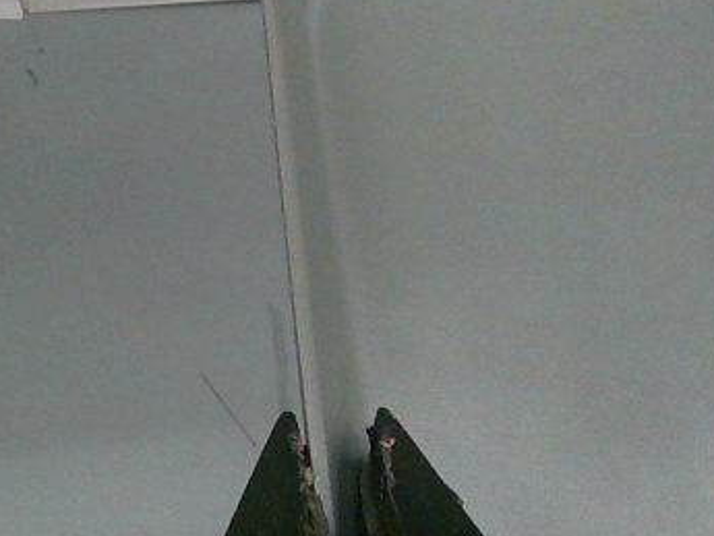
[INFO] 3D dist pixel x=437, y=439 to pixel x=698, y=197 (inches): 2.3
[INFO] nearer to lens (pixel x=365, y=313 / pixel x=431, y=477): pixel x=431, y=477
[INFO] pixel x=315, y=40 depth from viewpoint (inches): 5.6
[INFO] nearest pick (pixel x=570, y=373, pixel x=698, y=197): pixel x=570, y=373
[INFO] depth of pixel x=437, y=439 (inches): 4.2
